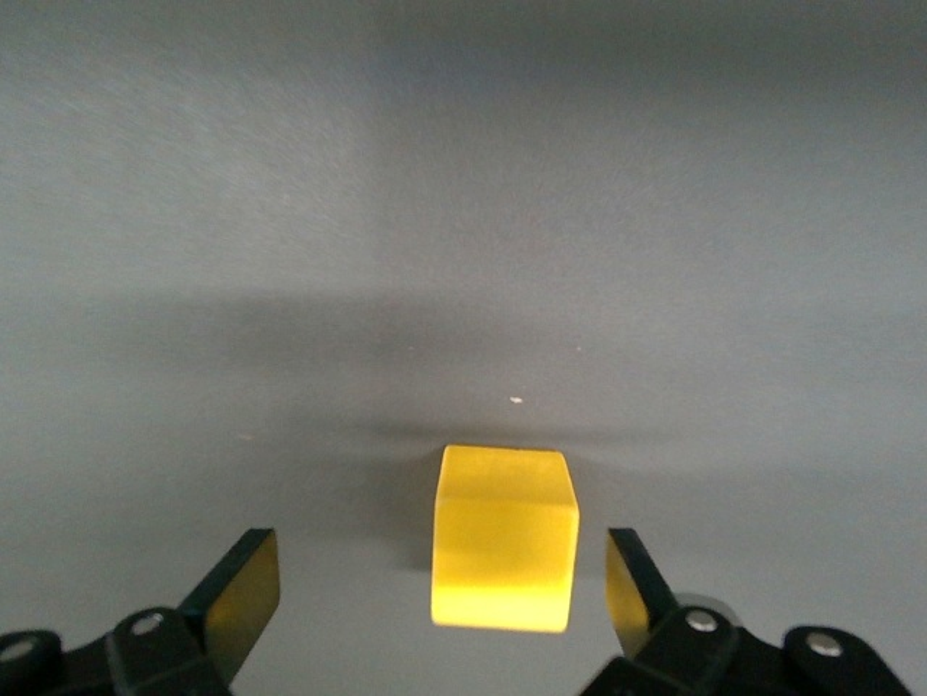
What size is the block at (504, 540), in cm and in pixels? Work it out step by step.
Physical size ~ 6.9 cm
Endpoints: (498, 628), (511, 448)
Size in pixels = sqrt((511 - 498)**2 + (628 - 448)**2) = 180 px
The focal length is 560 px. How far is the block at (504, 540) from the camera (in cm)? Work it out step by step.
Depth = focal length * physical size / size in pixels = 560 * 6.9 / 180 = 21.5 cm
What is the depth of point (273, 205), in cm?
22.1
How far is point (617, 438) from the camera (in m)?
0.240
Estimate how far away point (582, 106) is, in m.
0.211
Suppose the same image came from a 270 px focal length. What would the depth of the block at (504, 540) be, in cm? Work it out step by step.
Depth = focal length * physical size / size in pixels = 270 * 6.9 / 180 = 10.3 cm
